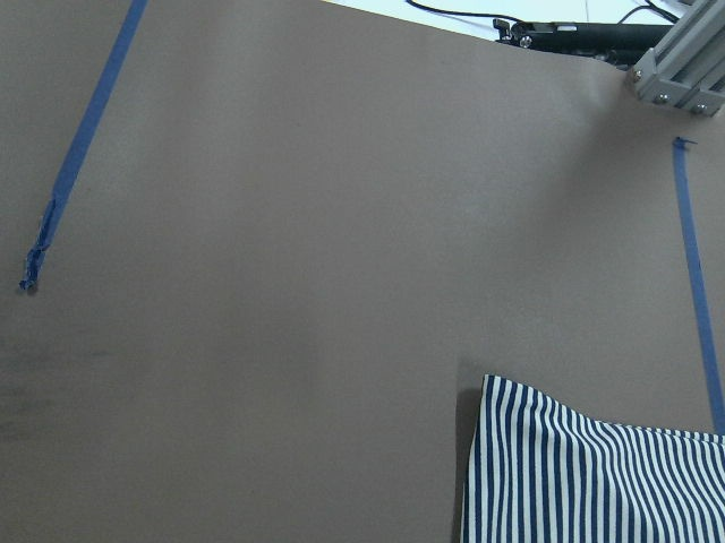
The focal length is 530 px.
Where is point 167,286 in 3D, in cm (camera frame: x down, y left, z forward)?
(0.7, 10.6, 28.6)

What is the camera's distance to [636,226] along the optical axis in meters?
0.358

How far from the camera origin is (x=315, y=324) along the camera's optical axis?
29.3 centimetres

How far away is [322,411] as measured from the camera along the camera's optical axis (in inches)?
10.82

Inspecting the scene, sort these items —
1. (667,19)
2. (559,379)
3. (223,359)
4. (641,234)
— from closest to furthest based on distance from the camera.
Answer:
(223,359), (559,379), (641,234), (667,19)

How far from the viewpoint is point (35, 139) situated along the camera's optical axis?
1.006 feet

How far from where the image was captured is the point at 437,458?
276 mm

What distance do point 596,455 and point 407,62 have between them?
0.285 meters

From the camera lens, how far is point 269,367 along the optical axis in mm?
279

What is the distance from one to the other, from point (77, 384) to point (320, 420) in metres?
0.121

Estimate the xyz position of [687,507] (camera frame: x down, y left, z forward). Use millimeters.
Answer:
(126, -175, 283)

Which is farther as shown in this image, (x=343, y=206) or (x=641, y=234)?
(x=641, y=234)

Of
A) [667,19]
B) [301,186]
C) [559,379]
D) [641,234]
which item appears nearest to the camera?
[559,379]

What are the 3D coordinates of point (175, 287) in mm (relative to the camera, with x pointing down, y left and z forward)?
(7, 102, 287)

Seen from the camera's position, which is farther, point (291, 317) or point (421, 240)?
point (421, 240)

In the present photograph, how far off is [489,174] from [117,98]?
0.243m

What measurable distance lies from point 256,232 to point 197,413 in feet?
0.348

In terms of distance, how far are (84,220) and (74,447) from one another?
0.401 ft

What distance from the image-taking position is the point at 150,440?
0.255 m

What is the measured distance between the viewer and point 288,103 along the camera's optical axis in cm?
34.8

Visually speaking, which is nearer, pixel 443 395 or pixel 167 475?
pixel 167 475

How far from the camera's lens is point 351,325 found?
29.6 centimetres

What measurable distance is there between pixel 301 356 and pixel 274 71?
0.648 ft
